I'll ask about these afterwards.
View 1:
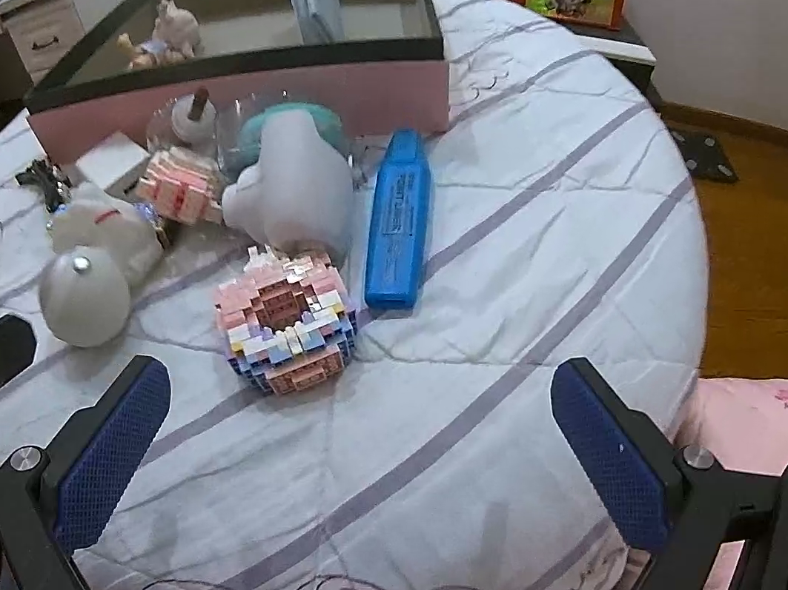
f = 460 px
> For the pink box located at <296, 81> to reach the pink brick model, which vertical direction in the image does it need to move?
down
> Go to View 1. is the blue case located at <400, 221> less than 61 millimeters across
yes
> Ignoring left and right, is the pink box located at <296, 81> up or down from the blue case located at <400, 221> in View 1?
up
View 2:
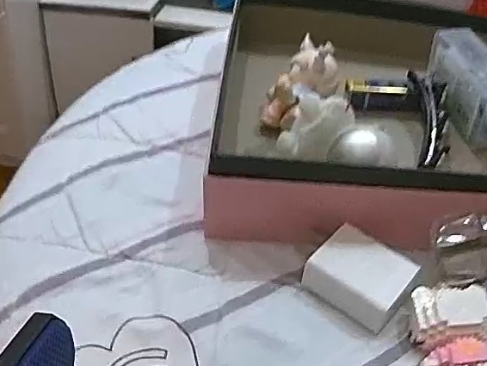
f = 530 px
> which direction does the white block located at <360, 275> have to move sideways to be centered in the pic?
left
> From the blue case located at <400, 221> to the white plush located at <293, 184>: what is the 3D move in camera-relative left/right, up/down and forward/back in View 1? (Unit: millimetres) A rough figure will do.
left 44, up 14 and back 17
